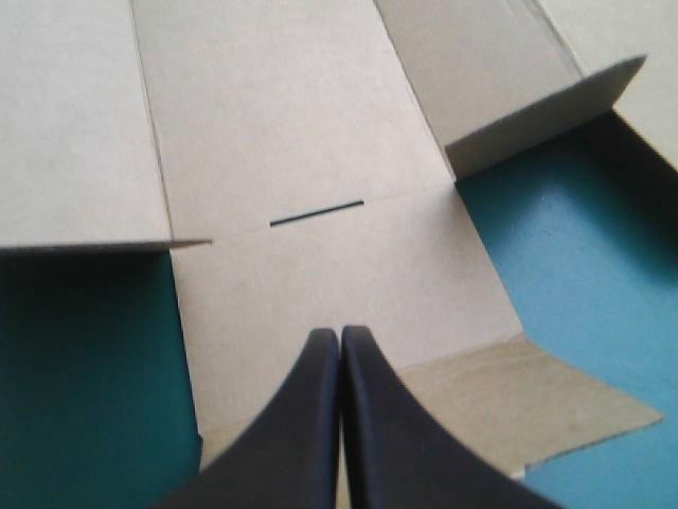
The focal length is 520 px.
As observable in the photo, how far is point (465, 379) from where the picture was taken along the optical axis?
25.9cm

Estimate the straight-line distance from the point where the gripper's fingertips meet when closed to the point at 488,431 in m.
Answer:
0.115

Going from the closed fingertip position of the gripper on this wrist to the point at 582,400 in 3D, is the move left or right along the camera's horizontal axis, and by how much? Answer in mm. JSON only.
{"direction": "right", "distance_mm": 99}

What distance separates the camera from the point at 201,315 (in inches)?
11.23

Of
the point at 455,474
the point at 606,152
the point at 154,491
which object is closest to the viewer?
the point at 455,474

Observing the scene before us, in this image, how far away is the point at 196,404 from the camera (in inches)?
10.51

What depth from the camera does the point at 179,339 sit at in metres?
0.282

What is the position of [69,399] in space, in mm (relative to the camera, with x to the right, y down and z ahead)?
(-133, 86, 265)

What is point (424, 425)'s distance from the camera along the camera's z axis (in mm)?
77

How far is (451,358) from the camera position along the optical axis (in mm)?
282

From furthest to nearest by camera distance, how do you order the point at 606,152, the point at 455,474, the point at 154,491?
the point at 606,152 > the point at 154,491 > the point at 455,474

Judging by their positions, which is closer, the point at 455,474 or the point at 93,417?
the point at 455,474

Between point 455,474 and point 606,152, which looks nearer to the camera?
point 455,474

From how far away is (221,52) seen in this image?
14.44 inches

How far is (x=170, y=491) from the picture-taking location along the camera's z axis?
0.253 m

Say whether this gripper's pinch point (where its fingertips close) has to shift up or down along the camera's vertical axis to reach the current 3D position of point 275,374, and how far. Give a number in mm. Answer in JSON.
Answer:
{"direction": "down", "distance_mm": 45}

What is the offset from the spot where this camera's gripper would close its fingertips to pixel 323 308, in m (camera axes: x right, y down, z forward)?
(-0.008, 0.013, 0.171)

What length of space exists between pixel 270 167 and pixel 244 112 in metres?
0.046

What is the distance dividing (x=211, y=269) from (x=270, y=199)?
0.056m

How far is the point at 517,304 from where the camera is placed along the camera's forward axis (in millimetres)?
299

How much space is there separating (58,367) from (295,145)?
0.182m

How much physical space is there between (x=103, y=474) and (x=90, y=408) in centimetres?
3.2

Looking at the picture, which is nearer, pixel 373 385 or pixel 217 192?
pixel 373 385

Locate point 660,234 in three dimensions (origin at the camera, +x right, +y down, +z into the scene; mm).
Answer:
(199, 4, 324)

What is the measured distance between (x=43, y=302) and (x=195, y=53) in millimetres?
190

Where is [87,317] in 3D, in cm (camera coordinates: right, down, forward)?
(-13.3, 4.8, 28.4)

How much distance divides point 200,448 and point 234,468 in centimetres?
21.7
